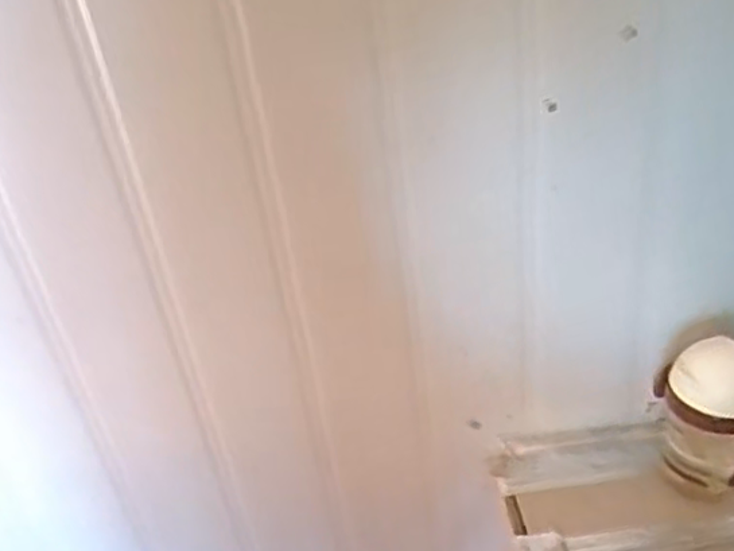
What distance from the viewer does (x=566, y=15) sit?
1.860ft

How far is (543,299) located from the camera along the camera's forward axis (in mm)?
719

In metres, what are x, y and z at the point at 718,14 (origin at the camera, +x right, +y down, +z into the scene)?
(0.243, -0.180, 0.582)

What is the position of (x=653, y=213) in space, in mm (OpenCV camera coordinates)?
(234, -50, 675)

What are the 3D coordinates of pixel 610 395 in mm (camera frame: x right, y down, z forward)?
(229, 113, 767)

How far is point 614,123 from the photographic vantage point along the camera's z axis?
0.619 meters

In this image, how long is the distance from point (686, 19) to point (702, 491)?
0.397 meters

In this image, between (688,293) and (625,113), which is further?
(688,293)

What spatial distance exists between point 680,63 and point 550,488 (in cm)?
38.1

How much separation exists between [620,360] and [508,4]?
34.3cm

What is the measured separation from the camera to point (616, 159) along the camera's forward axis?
0.641m

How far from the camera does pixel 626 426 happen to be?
0.790 meters

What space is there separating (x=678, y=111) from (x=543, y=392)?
28.0cm

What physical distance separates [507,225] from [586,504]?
268 mm

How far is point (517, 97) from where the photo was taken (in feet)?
1.988

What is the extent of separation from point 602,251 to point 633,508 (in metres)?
0.234

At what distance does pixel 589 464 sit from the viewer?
76.7cm

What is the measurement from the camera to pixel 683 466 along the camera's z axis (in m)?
0.697

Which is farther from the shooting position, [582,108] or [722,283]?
[722,283]

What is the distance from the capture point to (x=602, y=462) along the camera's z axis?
0.769 metres
